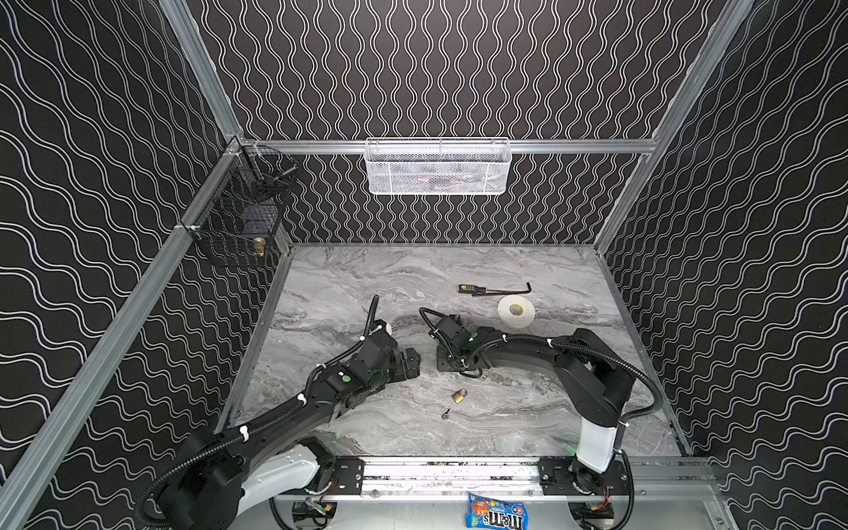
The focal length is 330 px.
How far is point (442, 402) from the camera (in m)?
0.867
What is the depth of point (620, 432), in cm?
56.1
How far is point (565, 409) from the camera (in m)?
0.856
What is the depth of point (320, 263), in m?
1.173
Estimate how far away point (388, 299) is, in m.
1.072
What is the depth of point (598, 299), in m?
1.076
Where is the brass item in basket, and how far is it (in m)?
(259, 243), 0.820 m
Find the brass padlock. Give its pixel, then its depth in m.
(458, 396), 0.866 m
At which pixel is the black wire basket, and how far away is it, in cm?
(236, 219), 95.6 cm
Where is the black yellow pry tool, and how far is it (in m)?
(474, 290), 1.069 m
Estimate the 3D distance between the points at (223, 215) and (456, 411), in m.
0.814
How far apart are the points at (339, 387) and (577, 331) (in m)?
0.421
